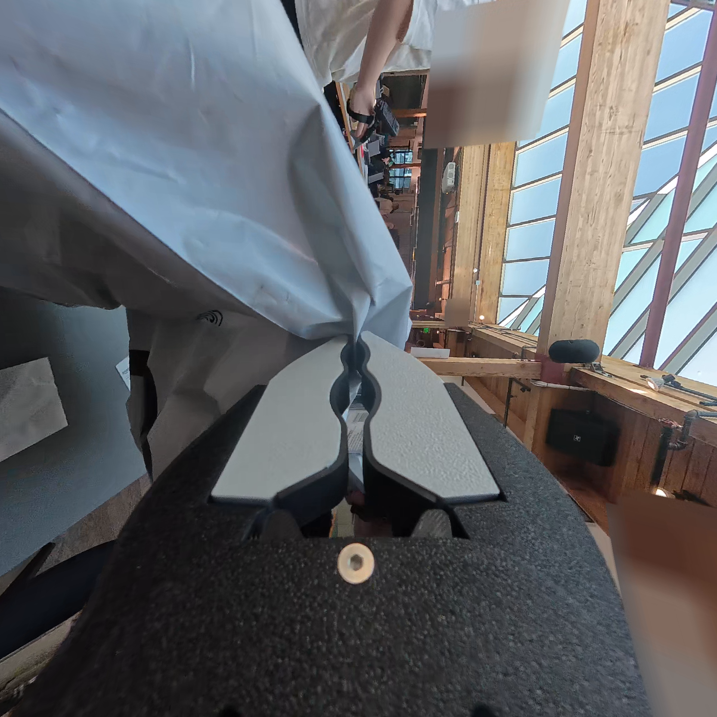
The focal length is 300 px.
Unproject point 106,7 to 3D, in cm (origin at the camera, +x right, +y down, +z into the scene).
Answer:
(-6.3, -8.7, 7.5)

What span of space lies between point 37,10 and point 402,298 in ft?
0.409

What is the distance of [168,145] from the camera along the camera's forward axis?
0.090 meters

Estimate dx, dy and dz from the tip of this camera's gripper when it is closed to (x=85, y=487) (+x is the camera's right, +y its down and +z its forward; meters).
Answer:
(-0.406, 0.201, 0.304)

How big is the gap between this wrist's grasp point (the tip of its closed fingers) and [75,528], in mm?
1602

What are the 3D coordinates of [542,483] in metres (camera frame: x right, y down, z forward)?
(0.041, 0.027, 0.066)

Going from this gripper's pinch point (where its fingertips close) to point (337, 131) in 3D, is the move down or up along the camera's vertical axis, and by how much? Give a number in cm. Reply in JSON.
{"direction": "up", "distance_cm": 6.7}

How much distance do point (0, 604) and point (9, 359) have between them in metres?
0.639

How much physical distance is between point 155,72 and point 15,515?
20.79 inches

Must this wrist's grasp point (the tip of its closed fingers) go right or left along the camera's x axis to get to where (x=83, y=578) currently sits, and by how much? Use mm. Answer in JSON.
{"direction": "left", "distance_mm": 644}

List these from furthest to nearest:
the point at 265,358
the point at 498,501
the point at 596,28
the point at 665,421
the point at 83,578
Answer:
the point at 596,28 > the point at 665,421 > the point at 83,578 > the point at 265,358 > the point at 498,501

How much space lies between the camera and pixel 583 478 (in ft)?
11.094

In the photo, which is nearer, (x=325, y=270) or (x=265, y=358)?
(x=325, y=270)

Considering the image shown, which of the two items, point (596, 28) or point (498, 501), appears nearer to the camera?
point (498, 501)

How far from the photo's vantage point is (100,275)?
0.158 m

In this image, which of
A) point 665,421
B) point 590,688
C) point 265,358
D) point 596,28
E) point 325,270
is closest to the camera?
point 590,688

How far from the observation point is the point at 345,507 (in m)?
2.729

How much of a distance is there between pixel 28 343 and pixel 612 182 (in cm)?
407.6

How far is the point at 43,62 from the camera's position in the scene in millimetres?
74

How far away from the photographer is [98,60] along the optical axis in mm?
78

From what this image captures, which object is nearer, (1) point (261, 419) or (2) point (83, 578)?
(1) point (261, 419)

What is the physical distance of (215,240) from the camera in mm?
100

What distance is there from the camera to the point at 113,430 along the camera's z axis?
49.3cm

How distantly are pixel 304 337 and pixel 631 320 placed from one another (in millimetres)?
5626

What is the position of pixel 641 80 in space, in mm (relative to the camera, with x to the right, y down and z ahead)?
(2492, -2455, 2653)

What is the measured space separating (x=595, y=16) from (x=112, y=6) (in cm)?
441.9

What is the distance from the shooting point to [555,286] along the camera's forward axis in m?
3.088
